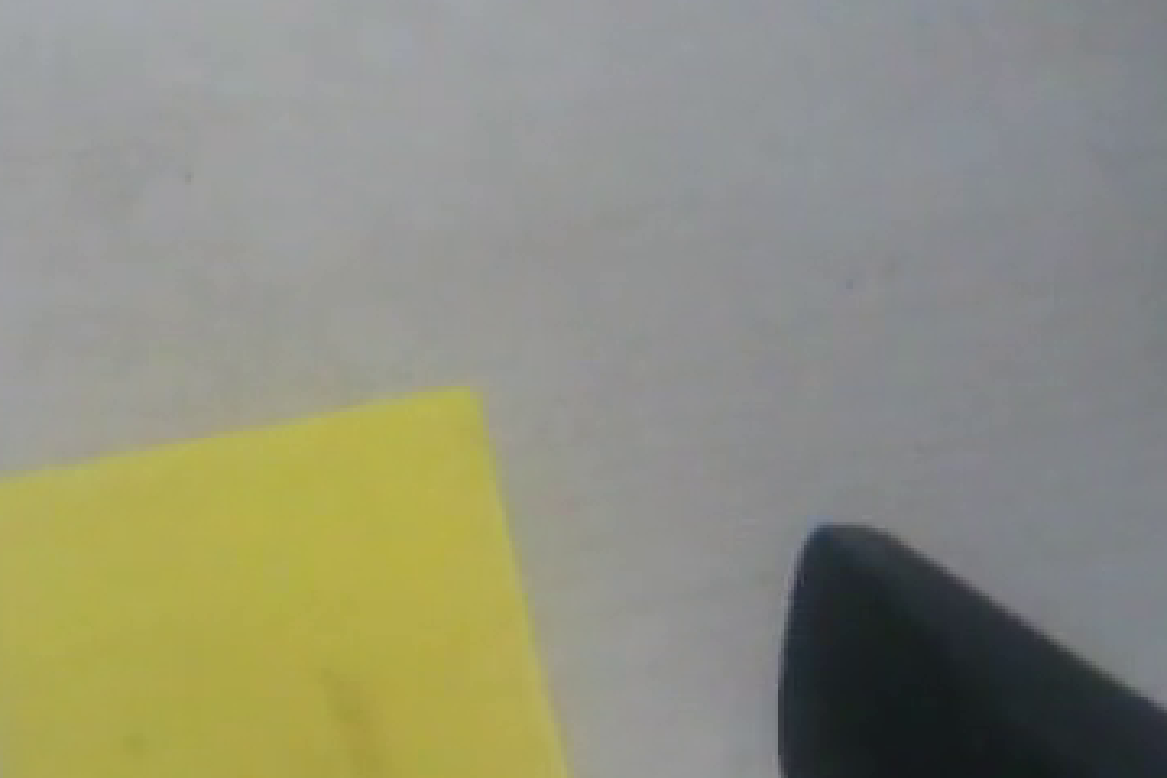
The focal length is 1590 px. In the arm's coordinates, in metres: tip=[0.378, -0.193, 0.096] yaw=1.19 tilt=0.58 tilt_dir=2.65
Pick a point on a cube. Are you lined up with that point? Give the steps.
Cube: at (273, 714)
Spot straight below the gripper: (345, 717)
Offset right in the picture ≈ -0.008 m
Offset up in the picture ≈ 0.000 m
Picture right, in the arm's axes = (cos(yaw), sin(yaw)) = (cos(1.19), sin(1.19)) = (0.372, 0.928)
Picture up, in the arm's axes = (-sin(yaw), cos(yaw)) = (-0.928, 0.372)
Move = offset right × picture right + offset up × picture up = -0.008 × (0.372, 0.928) + 0.000 × (-0.928, 0.372) = (-0.003, -0.007) m
Target = tip + move = (0.378, -0.193) + (-0.003, -0.007) = (0.375, -0.200) m
Length of the move = √((-0.003)² + (-0.007)²) = 0.008 m
Lined up (within 0.02 m)? 0.008 < 0.02, so yes
